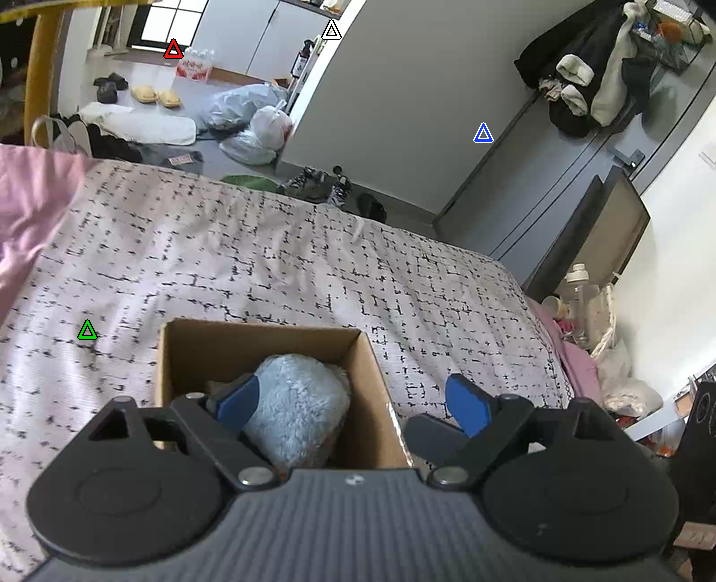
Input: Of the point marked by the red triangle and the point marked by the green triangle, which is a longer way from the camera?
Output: point marked by the red triangle
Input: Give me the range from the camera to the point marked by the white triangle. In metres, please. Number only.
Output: 1.217
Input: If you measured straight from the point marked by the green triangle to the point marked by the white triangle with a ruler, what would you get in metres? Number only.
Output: 1.654
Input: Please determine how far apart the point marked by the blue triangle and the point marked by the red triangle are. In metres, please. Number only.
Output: 2.582
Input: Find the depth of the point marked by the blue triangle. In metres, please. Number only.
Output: 1.431
